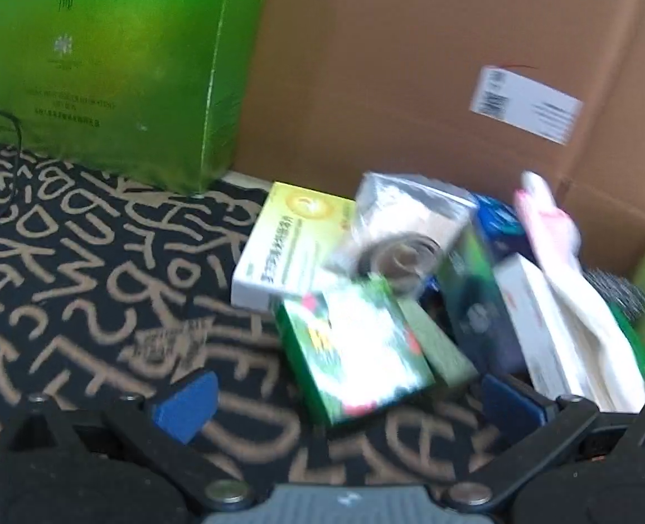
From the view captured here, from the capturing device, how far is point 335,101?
0.32m

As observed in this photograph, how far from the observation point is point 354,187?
35.5cm

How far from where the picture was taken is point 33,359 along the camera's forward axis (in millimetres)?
169

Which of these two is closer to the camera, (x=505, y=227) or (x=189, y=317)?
(x=189, y=317)

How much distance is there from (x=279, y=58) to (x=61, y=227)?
8.27 inches

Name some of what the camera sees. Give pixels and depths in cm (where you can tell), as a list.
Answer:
- green printed carton (354, 353): 19.2 cm
- yellow-green carton (285, 243): 25.9 cm
- black cable (18, 163)
- tall green box (112, 43): 24.6 cm

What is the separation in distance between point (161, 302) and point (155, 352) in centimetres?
3.6

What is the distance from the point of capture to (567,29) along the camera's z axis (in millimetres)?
234

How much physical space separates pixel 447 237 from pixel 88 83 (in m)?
0.29

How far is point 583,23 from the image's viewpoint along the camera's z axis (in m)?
0.23

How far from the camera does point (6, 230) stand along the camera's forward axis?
232 millimetres

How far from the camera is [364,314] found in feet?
0.67

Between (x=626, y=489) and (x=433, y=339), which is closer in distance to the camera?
(x=626, y=489)

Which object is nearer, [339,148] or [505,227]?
[505,227]

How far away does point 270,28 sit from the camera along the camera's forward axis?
0.29 metres

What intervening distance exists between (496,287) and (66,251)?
269 millimetres

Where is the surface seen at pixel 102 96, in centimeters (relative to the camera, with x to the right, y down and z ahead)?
(-17.3, -12.9, 27.3)

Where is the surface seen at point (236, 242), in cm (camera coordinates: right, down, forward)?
(-5.9, -1.4, 28.1)
